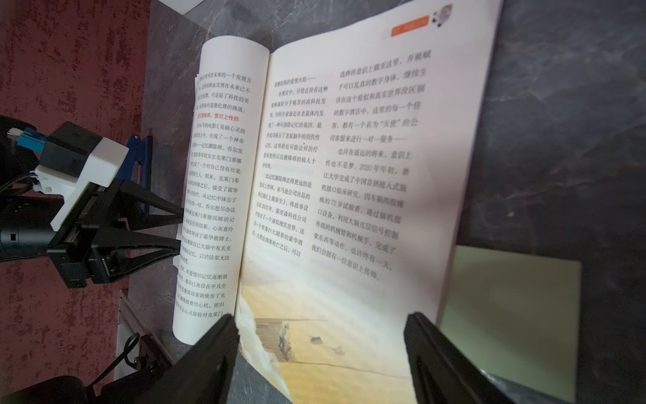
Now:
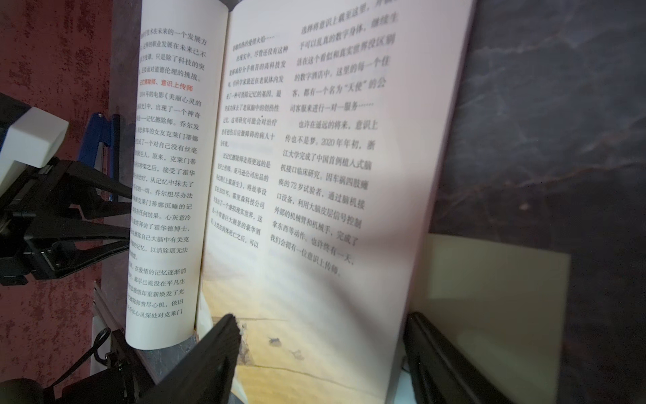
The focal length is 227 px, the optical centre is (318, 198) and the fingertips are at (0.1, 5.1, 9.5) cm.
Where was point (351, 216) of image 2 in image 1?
[388, 229]
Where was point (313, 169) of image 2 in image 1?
[352, 190]
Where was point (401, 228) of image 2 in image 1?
[433, 240]
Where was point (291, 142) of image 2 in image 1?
[331, 166]
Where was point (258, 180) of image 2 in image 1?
[300, 197]
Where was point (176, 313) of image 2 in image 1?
[217, 314]
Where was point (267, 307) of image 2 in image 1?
[309, 309]
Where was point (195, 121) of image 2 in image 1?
[240, 145]
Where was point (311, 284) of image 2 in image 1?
[351, 287]
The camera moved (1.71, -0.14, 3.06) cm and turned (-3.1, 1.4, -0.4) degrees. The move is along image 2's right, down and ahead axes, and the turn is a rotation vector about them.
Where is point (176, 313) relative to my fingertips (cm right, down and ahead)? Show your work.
In image 1: (217, 314)
Lens distortion: small
Corrected for the turn = (217, 314) rotated by (3.1, -1.4, 0.4) degrees = (212, 299)
Shift in x = 212 - 176 = 36 px
Pixels from centre = 212 - 318 = -106 px
Depth = (focal length * move right - pixels from centre * move ahead) / shift = (227 * 1.71 - (-106) * 3.06) / 36 = (388.17 - (-324.36)) / 36 = 712.53 / 36 = 19.8 cm
Right of the camera: about -12.4 cm
Down from the camera: about 9.3 cm
Offset = (right, down, depth) - fingertips = (-12.4, 9.3, 19.8) - (0.1, 5.1, 9.5) = (-12.5, 4.2, 10.3) cm
Between the fingers? no
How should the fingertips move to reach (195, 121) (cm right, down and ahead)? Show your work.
In image 1: (240, 145)
Lens distortion: small
Corrected for the turn = (240, 145) rotated by (3.1, -1.4, 0.4) degrees = (233, 131)
Shift in x = 233 - 195 = 38 px
Pixels from centre = 233 - 318 = -85 px
Depth = (focal length * move right - pixels from centre * move ahead) / shift = (227 * 1.71 - (-85) * 3.06) / 38 = (388.17 - (-260.1)) / 38 = 648.27 / 38 = 17.1 cm
Right of the camera: about -9.3 cm
Down from the camera: about -5.4 cm
Offset = (right, down, depth) - fingertips = (-9.3, -5.4, 17.1) - (0.1, 5.1, 9.5) = (-9.4, -10.5, 7.6) cm
Between the fingers? no
